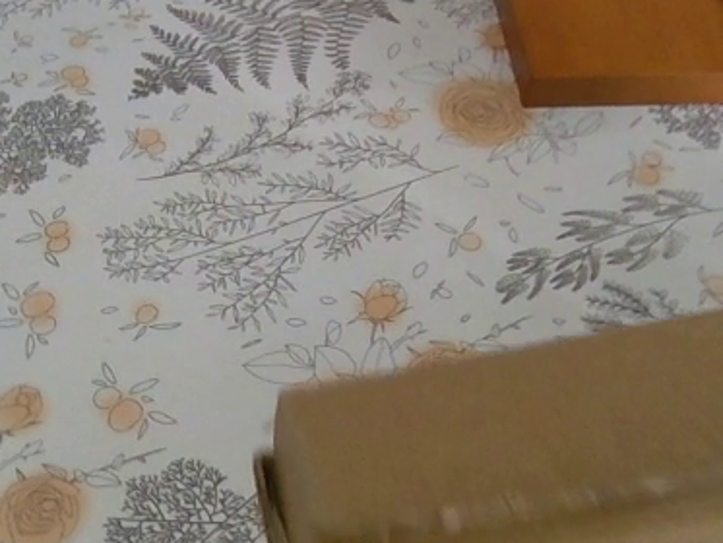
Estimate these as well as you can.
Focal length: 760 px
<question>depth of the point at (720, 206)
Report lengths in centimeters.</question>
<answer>33.5cm from the camera.</answer>
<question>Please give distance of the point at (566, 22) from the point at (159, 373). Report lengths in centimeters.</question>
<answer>It comes to 25.3cm.</answer>
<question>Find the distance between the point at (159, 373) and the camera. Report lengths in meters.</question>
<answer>It's about 0.271m away.</answer>
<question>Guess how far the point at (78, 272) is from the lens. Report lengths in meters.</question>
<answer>Its depth is about 0.294m.</answer>
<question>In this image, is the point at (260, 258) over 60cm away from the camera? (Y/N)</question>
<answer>N</answer>
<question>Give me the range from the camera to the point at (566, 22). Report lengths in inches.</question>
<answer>Estimated at 14.7in.</answer>
